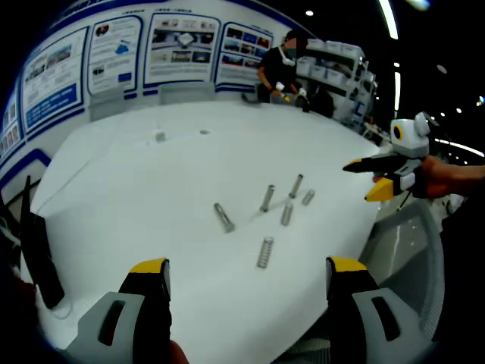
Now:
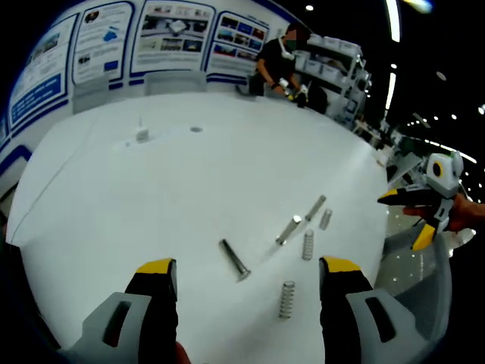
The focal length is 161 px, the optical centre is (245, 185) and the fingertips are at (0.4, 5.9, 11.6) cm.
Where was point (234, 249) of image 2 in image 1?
[224, 210]
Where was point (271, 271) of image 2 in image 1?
[254, 229]
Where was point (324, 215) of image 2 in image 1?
[307, 195]
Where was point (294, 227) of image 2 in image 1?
[272, 192]
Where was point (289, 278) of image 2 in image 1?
[269, 235]
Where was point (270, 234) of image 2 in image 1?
[256, 204]
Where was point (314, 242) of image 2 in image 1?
[292, 213]
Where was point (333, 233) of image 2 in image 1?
[315, 208]
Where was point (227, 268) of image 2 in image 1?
[218, 224]
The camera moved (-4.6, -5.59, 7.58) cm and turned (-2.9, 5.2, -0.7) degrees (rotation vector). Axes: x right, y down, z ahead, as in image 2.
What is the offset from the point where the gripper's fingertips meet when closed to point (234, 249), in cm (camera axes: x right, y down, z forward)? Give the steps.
Same point in image 1: (224, 210)
Lens distortion: small
Corrected for the turn = (224, 210) rotated by (2.9, -5.2, 0.7) degrees = (209, 202)
Parallax in y = 202 - 249 = -47 px
Pixels from centre = 202 - 185 = 17 px
Depth = (focal length * move down - pixels from centre * move ahead) / parallax = (161 * (-5.59) - 17 * 7.58) / (-47) = (-899.99 - 128.86) / (-47) = -1028.85 / (-47) = 21.9 cm
Right of the camera ~ -1.6 cm
Down from the camera ~ 9.1 cm
Offset = (right, down, depth) - fingertips = (-1.6, 9.1, 21.9) - (0.4, 5.9, 11.6) = (-2.0, 3.2, 10.3) cm
Is that point where the fingertips would close? no
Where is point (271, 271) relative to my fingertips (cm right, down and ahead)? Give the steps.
Same point in image 1: (254, 229)
Lens distortion: too large to triangulate
Depth ~ 19.7 cm
Right of the camera ~ 3.6 cm
Down from the camera ~ 11.7 cm
Offset = (right, down, depth) - fingertips = (3.6, 11.7, 19.7) - (0.4, 5.9, 11.6) = (3.2, 5.8, 8.1) cm
Is that point where the fingertips would close? no
